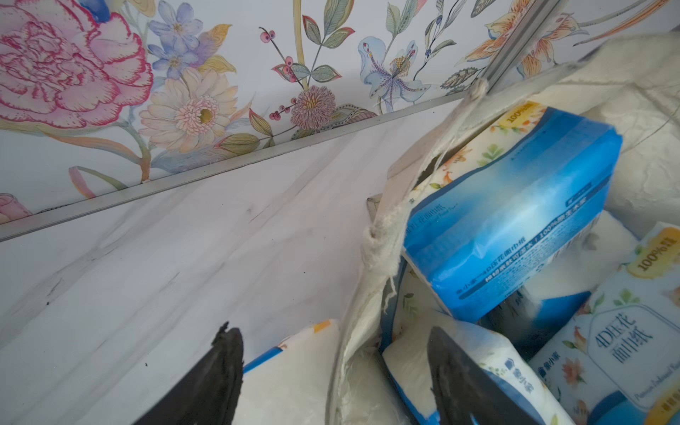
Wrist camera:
If the blue-and-white tissue pack @ 515,193 were slid to the canvas bag @ 619,87, which way would it move in the image, down or up?
up
Taking the blue-and-white tissue pack @ 515,193 as the reference point, is the canvas bag @ 619,87 to the right or to the left in the picture?
right
